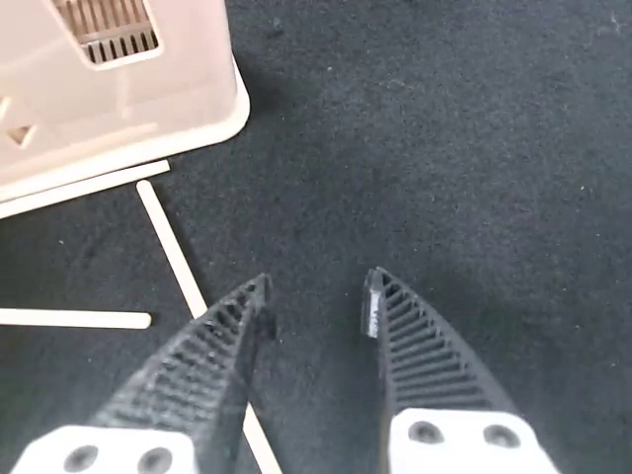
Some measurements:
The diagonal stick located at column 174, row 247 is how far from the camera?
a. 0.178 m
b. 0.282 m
a.
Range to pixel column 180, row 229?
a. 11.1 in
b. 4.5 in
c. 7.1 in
c.
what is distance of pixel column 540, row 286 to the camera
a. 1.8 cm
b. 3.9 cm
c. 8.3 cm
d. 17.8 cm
d.
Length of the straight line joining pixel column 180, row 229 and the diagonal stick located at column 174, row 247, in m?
0.008 m.
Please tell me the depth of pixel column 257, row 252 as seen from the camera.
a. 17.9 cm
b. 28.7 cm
a.
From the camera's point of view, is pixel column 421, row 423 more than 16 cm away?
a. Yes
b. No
b.
